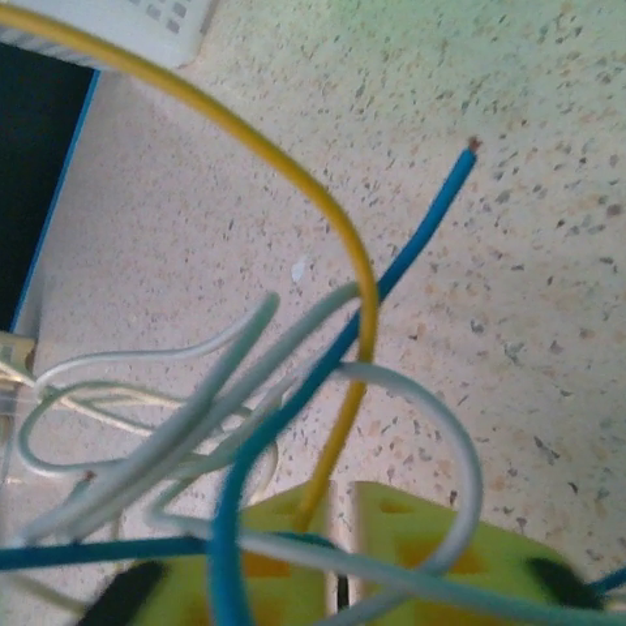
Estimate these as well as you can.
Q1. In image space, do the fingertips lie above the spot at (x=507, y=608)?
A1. Yes.

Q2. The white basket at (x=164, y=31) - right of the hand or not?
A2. No.

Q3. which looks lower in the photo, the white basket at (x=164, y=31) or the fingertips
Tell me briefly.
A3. In the photo, the fingertips appear lower than the white basket at (x=164, y=31).

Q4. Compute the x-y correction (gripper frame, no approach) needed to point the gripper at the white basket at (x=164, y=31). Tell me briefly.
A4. It's 10.5 cm left and 9.2 cm up.

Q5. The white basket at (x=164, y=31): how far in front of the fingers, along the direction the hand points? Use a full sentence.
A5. Ignoring sideways offset, the white basket at (x=164, y=31) is ahead of the fingertips along the gripper's axis by 28.0 cm.

